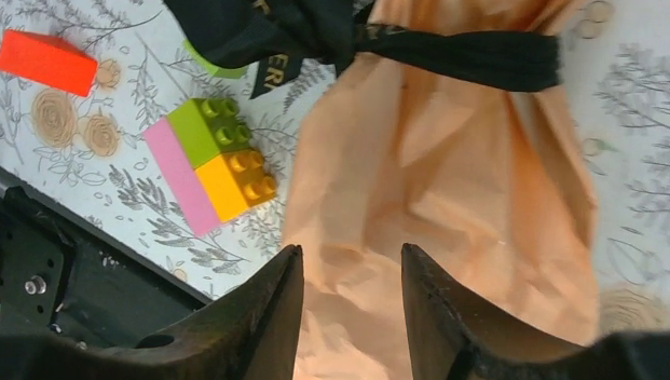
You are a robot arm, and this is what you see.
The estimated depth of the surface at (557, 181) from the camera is 169 millimeters.
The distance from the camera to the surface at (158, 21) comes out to 276 millimeters.
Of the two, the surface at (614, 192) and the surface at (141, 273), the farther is the surface at (141, 273).
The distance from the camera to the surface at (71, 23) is 298 millimeters.
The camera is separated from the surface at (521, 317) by 178 millimeters.
